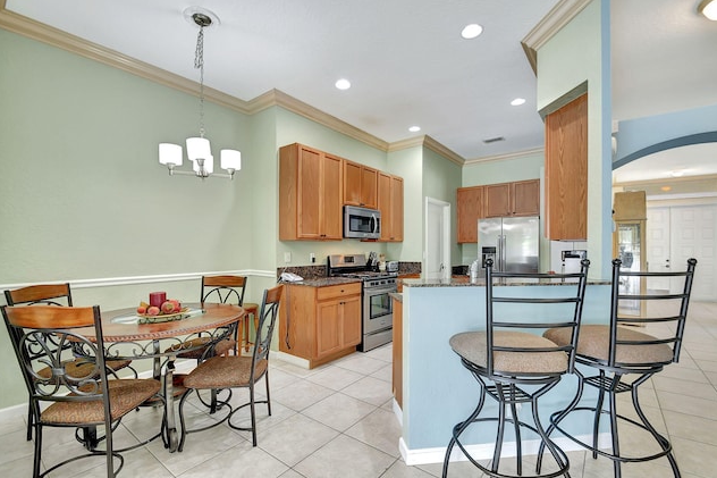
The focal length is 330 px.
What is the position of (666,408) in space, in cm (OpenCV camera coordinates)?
(248, 136, 265)

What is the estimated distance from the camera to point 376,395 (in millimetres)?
2841

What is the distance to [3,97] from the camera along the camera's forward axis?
2449 millimetres

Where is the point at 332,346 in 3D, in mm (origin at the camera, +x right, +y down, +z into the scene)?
(-284, 1197, 3646)

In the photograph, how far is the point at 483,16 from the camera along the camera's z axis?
8.18 ft

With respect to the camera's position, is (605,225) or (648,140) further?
(648,140)

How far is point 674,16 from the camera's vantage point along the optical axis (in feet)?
8.10

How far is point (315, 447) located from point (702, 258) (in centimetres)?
984

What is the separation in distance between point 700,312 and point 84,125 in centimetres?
984

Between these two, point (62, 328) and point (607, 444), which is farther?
point (607, 444)

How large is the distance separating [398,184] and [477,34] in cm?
276

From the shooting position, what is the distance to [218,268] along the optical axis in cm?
371

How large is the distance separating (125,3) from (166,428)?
297 centimetres

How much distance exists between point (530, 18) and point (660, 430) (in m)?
3.13

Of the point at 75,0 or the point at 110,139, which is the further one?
the point at 110,139

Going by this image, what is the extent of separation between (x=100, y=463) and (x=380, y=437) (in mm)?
1705

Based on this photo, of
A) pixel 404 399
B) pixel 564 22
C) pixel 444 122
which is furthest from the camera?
pixel 444 122

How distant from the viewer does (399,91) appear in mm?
3694

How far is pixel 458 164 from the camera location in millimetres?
6323

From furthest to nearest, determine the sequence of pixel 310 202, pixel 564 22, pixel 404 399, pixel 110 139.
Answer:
pixel 310 202 → pixel 110 139 → pixel 564 22 → pixel 404 399

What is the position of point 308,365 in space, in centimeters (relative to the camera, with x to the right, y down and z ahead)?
(-54, 134, 349)

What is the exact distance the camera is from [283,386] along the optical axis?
3.06 m

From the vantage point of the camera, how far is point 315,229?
12.8 ft
